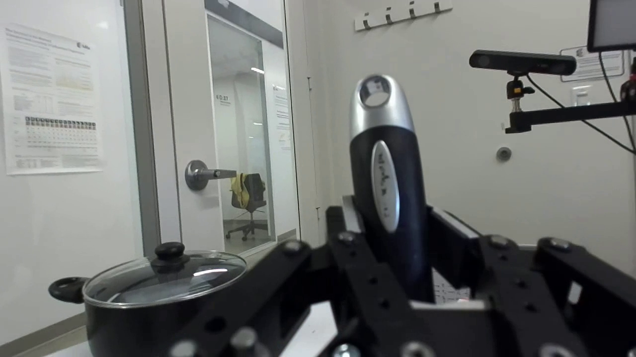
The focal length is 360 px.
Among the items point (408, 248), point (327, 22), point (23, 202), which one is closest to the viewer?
point (408, 248)

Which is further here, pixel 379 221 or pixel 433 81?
pixel 433 81

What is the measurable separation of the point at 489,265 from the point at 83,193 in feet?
9.563

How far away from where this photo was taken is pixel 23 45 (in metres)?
2.230

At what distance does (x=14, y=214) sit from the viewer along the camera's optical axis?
2174 millimetres

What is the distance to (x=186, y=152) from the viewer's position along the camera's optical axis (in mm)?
1098

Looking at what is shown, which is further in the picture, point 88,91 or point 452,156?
point 88,91

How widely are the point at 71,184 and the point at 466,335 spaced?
2899mm

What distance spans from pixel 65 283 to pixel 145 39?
70.7cm

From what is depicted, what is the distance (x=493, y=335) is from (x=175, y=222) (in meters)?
1.066

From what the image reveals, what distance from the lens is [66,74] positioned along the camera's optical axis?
243.4cm

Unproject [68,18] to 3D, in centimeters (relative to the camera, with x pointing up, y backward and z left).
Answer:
(108.4, -245.8, 167.6)

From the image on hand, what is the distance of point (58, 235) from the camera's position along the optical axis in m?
2.367

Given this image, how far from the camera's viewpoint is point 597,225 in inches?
58.96

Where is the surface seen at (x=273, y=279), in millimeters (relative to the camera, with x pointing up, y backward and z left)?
(-29, -103, 12)

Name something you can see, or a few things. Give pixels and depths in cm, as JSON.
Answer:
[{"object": "spoon handle", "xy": [387, 184], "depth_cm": 14.1}]

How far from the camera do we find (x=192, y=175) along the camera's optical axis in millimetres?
1082

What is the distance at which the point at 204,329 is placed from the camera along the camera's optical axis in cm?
8.5
